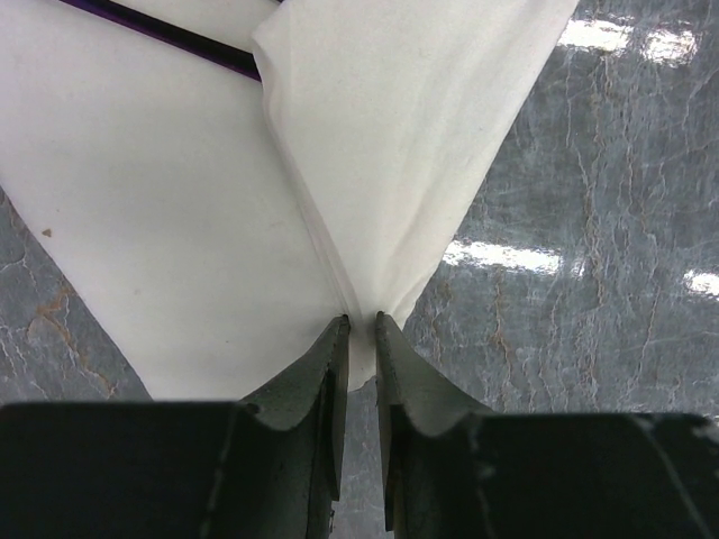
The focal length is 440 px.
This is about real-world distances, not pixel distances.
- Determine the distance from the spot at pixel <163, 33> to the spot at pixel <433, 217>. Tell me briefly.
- ~9.4 centimetres
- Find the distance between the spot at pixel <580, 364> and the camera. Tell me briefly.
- 15.7 centimetres from the camera.
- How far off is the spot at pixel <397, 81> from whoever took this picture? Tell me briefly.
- Close to 12.3 centimetres.
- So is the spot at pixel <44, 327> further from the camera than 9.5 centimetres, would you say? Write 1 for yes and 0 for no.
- 1
